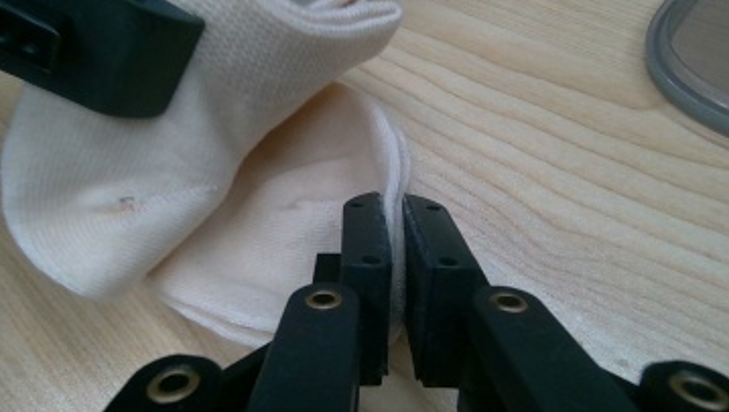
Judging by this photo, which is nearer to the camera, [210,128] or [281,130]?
[210,128]

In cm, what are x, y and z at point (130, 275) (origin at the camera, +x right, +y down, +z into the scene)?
(-4.6, 1.4, 8.5)

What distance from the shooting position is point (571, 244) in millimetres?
115

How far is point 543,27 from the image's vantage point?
16.4 centimetres

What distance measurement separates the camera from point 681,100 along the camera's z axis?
0.137 metres

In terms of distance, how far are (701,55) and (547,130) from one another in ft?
0.204

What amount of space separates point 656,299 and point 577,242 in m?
0.022

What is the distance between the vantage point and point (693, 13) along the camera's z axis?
0.160 m

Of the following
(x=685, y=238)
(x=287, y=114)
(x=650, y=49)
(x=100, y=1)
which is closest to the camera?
(x=100, y=1)

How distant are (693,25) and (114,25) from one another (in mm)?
180

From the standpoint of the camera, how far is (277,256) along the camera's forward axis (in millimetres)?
105

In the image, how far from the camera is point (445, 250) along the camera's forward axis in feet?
0.255

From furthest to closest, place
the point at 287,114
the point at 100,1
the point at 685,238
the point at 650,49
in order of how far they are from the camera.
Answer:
the point at 650,49
the point at 685,238
the point at 287,114
the point at 100,1

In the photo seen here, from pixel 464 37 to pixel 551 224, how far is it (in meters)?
0.081

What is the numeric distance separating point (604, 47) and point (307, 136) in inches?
4.33

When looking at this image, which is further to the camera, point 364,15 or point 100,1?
point 364,15

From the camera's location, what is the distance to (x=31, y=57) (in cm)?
6.9

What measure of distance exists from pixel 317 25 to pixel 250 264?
56 millimetres

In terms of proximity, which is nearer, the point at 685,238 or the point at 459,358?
the point at 459,358

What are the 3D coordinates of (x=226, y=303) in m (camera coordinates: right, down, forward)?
(-0.031, 0.022, 0.096)

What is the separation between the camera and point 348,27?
86 mm

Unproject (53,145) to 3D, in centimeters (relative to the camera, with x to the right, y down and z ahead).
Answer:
(-5.8, -1.1, 8.0)

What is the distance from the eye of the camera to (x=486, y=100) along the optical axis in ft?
0.476
